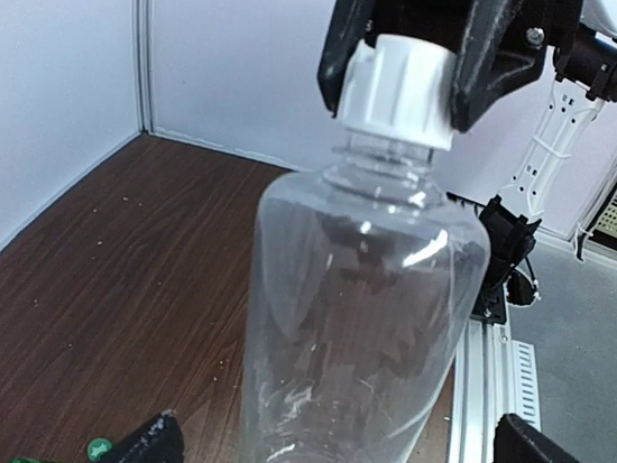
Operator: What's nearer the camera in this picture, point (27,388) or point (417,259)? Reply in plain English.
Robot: The nearer one is point (417,259).
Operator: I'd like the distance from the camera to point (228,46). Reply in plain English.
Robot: The depth is 26.5in.
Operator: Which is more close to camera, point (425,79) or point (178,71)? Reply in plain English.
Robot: Point (425,79) is nearer.
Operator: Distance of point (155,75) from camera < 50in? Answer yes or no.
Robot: yes
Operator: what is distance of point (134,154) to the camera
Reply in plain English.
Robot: Point (134,154) sits about 28.5in away.
